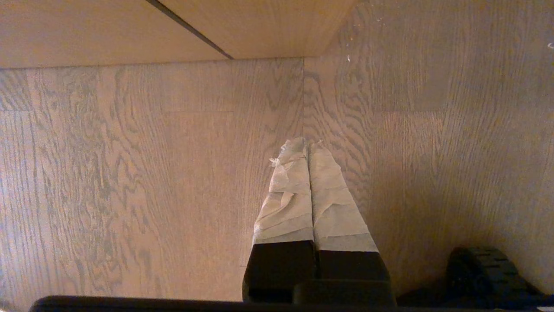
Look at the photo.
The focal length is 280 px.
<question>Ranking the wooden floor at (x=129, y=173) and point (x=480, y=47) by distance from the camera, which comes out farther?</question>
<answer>wooden floor at (x=129, y=173)</answer>
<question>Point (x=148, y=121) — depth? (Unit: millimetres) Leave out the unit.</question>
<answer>544</answer>
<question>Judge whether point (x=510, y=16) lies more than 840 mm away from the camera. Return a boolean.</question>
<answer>False</answer>
